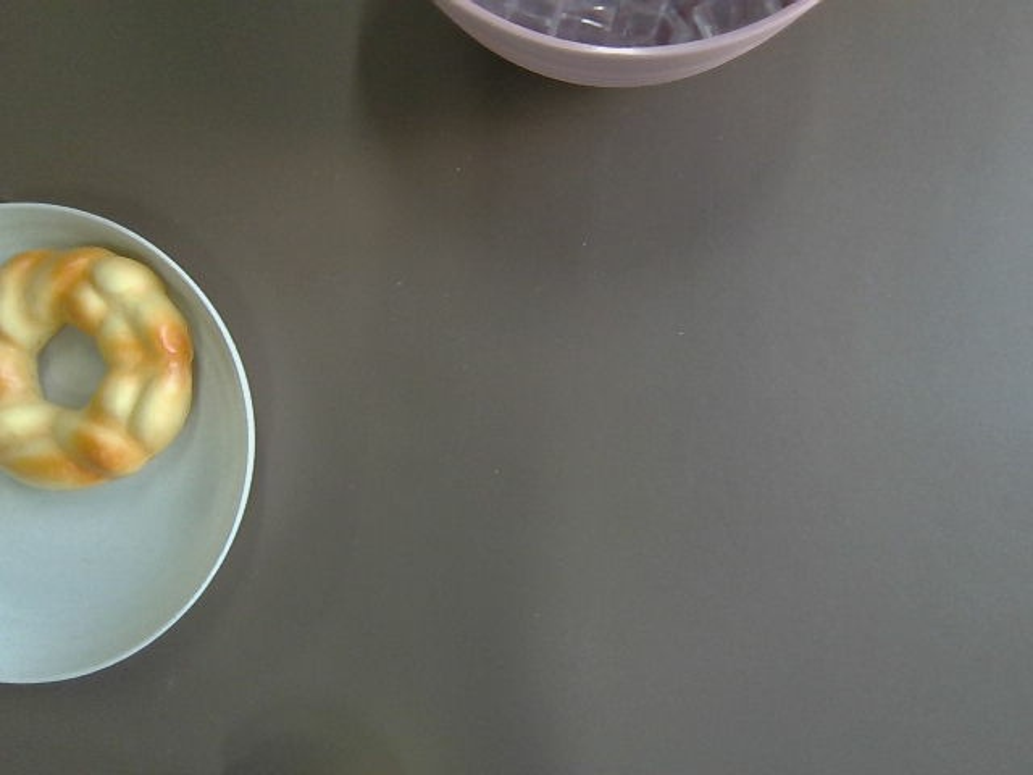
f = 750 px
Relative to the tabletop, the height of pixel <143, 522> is zero centimetres.
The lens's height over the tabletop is thirty-three centimetres.
